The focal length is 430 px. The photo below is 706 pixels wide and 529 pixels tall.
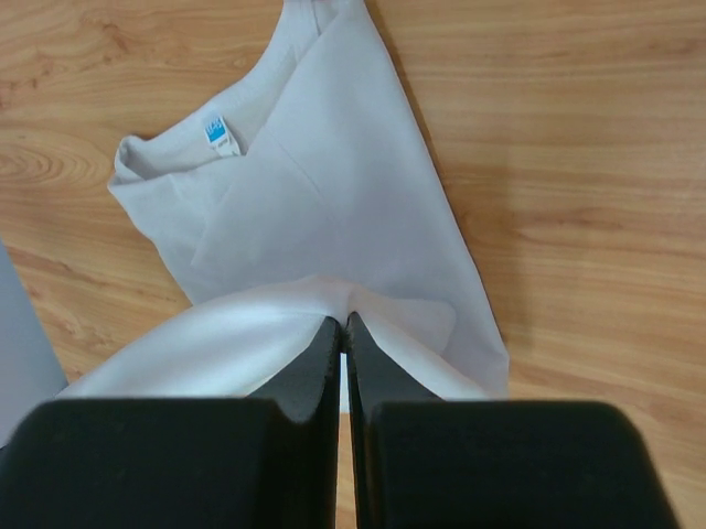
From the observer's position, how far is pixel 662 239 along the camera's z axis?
0.192 m

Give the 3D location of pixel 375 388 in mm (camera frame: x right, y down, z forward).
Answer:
(5, 24, 81)

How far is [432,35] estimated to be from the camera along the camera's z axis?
0.197 metres

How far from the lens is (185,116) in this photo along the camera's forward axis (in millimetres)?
286

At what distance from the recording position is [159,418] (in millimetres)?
33

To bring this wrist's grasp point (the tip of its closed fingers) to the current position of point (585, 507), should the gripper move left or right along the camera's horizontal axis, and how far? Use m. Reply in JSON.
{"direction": "right", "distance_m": 0.017}

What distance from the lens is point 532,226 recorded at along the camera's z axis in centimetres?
21.5

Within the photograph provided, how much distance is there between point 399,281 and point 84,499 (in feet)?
0.763

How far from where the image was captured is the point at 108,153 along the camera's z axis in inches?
13.26

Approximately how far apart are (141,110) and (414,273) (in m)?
0.224

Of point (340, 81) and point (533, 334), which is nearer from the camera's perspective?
point (340, 81)

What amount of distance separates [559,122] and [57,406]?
0.209m

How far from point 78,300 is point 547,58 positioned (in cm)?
49.6

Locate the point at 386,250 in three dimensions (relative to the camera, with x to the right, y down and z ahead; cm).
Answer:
(2.3, -0.7, 25.4)

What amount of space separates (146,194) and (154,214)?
0.65 inches

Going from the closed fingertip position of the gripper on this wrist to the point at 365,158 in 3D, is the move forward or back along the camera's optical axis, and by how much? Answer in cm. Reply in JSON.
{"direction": "forward", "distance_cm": 8.5}

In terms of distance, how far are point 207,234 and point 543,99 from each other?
231 mm

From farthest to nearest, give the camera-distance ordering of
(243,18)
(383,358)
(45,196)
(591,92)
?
(45,196)
(243,18)
(591,92)
(383,358)

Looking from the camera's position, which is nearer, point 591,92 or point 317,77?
point 591,92

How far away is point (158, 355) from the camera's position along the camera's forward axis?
206 millimetres

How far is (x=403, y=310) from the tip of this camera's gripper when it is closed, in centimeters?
9.0

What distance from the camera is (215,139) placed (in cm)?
27.6

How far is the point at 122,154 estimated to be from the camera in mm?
311

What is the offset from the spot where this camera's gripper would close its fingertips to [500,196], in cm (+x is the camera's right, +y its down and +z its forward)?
(7.8, -5.4, 6.7)

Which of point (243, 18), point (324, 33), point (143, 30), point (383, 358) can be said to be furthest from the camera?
point (143, 30)

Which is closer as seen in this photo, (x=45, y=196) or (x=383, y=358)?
(x=383, y=358)

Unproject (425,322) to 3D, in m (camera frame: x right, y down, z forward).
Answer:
(0.043, 0.033, 0.238)
